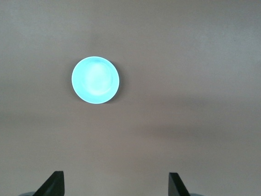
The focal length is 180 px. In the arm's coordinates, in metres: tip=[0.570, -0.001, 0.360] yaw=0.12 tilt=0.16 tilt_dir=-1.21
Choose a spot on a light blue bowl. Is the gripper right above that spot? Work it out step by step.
Light blue bowl: pixel (95, 79)
Spot straight below the gripper: (119, 98)
Offset right in the image ≈ -0.065 m
Offset up in the image ≈ 0.054 m
Image right, in the arm's axes = (cos(yaw), sin(yaw)) = (cos(0.12), sin(0.12)) = (0.993, 0.120)
Image up, in the arm's axes = (-sin(yaw), cos(yaw)) = (-0.120, 0.993)
Move = offset right × image right + offset up × image up = -0.065 × (0.993, 0.120) + 0.054 × (-0.120, 0.993) = (-0.071, 0.046) m
Goal = tip + move = (0.570, -0.001) + (-0.071, 0.046) = (0.499, 0.045) m
Distance to move = √((-0.071)² + 0.046²) = 0.085 m
Lined up (within 0.02 m)? 0.085 ≥ 0.02, so no
